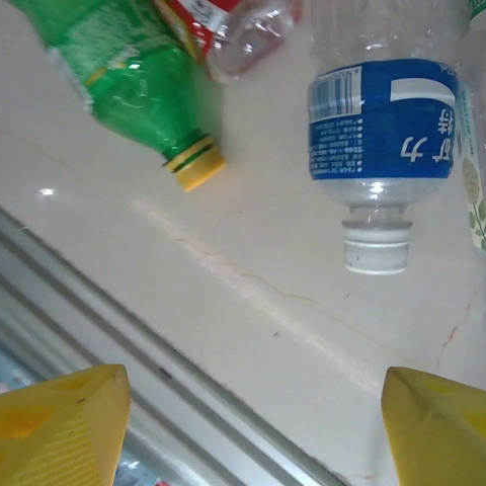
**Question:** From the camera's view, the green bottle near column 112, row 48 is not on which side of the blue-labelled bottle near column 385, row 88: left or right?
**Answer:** right

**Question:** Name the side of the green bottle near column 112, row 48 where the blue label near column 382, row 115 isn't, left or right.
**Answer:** left

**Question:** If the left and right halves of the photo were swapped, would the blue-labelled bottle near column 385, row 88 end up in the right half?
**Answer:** no

